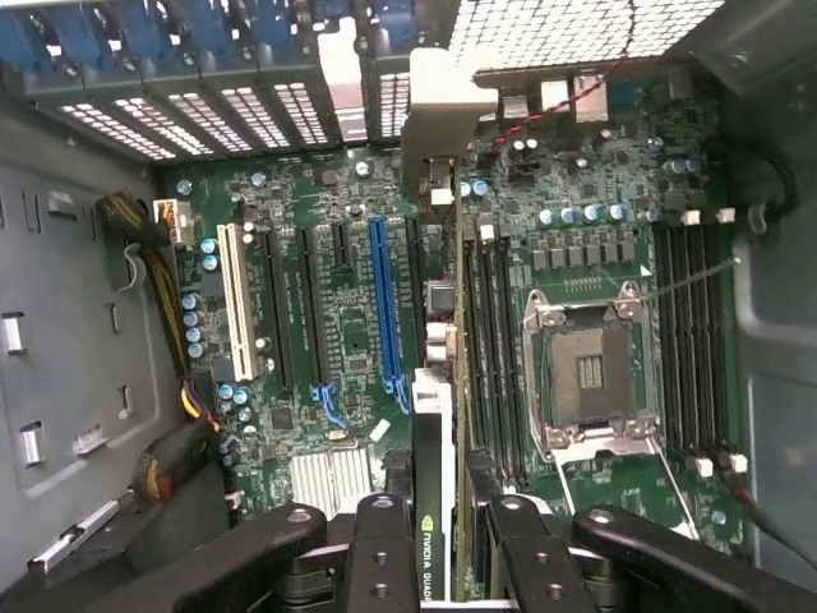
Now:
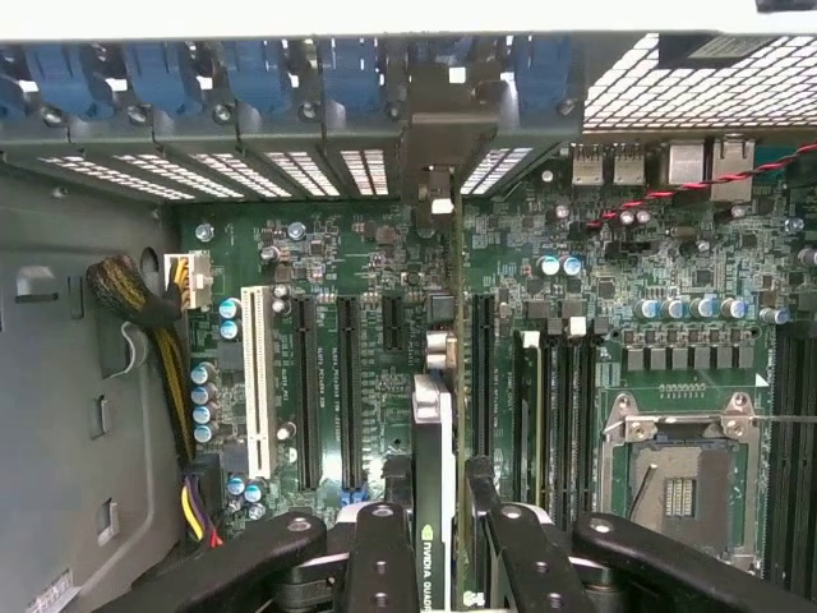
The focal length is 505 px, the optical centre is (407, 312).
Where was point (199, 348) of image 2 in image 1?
[187, 282]
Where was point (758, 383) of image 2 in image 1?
[643, 273]
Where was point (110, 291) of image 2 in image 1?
[115, 214]
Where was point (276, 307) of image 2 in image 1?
[246, 239]
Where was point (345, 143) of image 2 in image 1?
[275, 77]
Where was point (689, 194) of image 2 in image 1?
[564, 121]
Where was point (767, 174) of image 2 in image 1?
[626, 103]
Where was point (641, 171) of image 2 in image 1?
[524, 107]
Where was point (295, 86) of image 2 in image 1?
[236, 37]
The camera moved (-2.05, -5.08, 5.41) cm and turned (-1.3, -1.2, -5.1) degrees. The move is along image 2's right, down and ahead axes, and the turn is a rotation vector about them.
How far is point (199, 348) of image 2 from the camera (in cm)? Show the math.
Match in image 1: (187, 282)
Lens distortion: small
Without the rotation = (187, 282) rotated by (1.3, 1.2, 5.1) degrees = (203, 252)
Shift in y = 252 - 348 = -96 px
Pixels from centre = 252 - 312 = -60 px
Depth = (focal length · move down - pixels from centre · move ahead) / shift = (505 · (-5.08) - (-60) · 5.41) / (-96) = (-2565.4 - (-324.6)) / (-96) = -2240.8 / (-96) = 23.3 cm
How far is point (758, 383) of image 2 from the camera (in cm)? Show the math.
Match in image 1: (643, 273)
Lens distortion: small
Without the rotation = (643, 273) rotated by (1.3, 1.2, 5.1) degrees = (659, 283)
Shift in y = 283 - 383 = -100 px
Pixels from centre = 283 - 312 = -29 px
Depth = (focal length · move down - pixels from centre · move ahead) / shift = (505 · (-5.08) - (-29) · 5.41) / (-100) = (-2565.4 - (-156.89)) / (-100) = -2408.51 / (-100) = 24.1 cm
